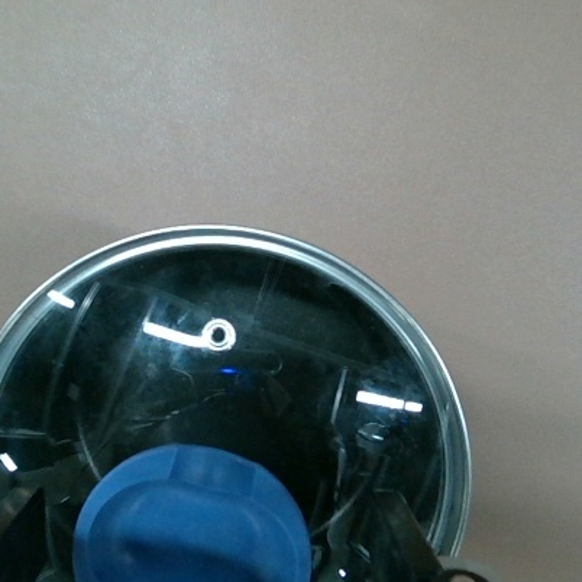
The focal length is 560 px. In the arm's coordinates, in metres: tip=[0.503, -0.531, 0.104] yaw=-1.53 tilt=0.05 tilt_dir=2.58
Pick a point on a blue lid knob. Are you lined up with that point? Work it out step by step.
Blue lid knob: at (193, 516)
Spot straight below the gripper: (209, 500)
Error right in the image ~ -0.002 m
Error up in the image ~ 0.010 m (measured in the arm's xy plane; from this camera angle, the point appears below the landing spot)
Image right, in the arm's axes = (cos(yaw), sin(yaw)) = (cos(-1.53), sin(-1.53)) = (0.041, -0.999)
Image up, in the arm's axes = (-sin(yaw), cos(yaw)) = (0.999, 0.041)
Move = error right * image right + error up * image up = -0.002 * (0.041, -0.999) + 0.010 * (0.999, 0.041) = (0.010, 0.002) m
Goal = tip + move = (0.503, -0.531) + (0.010, 0.002) = (0.513, -0.529) m
Length of the move = sqrt(0.010**2 + 0.002**2) = 0.010 m
Lined up (within 0.02 m)? 0.010 < 0.02, so yes
